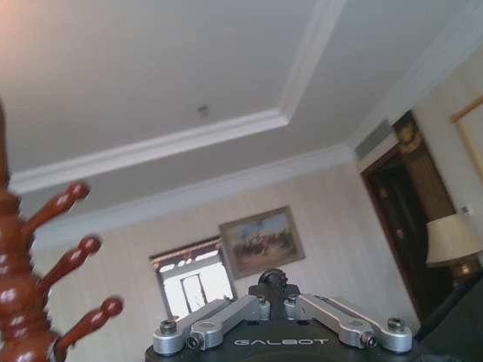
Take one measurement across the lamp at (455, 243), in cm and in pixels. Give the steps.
True span: about 38.9 cm
Edge pixels: (428, 266), (471, 231)
Apparent span = sqrt((471 - 428)^2 + (266 - 231)^2) = 55 px
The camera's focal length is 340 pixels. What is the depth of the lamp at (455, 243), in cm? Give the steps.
Distance = focal length * true span / apparent span = 340 * 38.9 / 55 = 240.5 cm
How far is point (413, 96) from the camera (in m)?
2.819
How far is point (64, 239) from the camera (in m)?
3.474
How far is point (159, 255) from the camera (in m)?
3.478
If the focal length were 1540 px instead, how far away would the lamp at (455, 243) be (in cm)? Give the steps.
Distance = focal length * true span / apparent span = 1540 * 38.9 / 55 = 1089.2 cm
